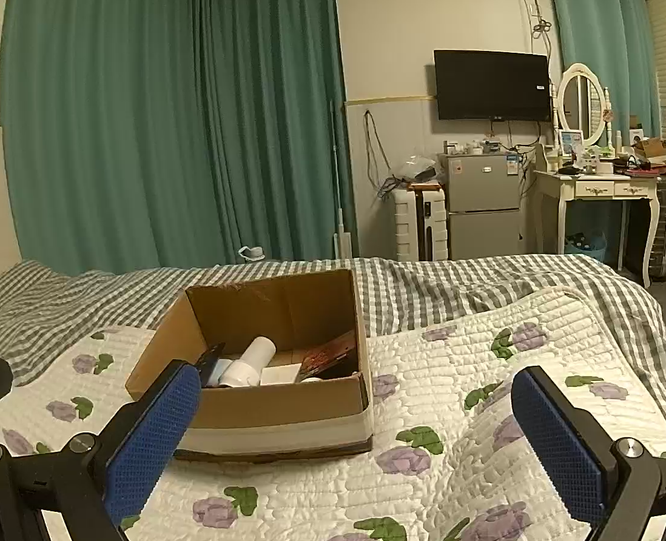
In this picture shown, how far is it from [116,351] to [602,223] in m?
2.53

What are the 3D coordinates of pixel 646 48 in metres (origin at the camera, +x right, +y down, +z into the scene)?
(2.079, -1.479, 1.486)

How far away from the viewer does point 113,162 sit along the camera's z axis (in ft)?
4.43

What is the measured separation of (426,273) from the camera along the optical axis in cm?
65.6

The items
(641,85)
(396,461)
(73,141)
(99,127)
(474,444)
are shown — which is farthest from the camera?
(641,85)

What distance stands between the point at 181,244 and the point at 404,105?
150.4cm

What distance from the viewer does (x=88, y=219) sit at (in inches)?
49.31

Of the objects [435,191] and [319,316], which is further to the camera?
[435,191]

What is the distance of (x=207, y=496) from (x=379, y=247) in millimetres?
2139

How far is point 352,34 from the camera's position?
1957 mm

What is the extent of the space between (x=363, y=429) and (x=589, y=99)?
7.896 feet

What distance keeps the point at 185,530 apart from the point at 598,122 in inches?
101.93

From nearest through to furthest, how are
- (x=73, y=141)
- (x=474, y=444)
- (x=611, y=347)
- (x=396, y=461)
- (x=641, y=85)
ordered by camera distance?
(x=474, y=444) < (x=396, y=461) < (x=611, y=347) < (x=73, y=141) < (x=641, y=85)

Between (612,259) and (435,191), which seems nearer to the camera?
(435,191)

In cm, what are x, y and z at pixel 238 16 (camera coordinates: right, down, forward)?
(-65.3, -166.0, 200.4)

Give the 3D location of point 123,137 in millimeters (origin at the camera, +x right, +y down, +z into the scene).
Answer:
(-947, -580, 1409)

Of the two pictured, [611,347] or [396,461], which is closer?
[396,461]

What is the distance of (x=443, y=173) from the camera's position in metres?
1.82

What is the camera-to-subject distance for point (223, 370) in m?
0.42

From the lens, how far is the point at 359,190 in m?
2.27

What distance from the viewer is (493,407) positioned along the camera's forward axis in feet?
1.00

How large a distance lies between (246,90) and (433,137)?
1.22 metres

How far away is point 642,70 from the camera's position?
1.56m
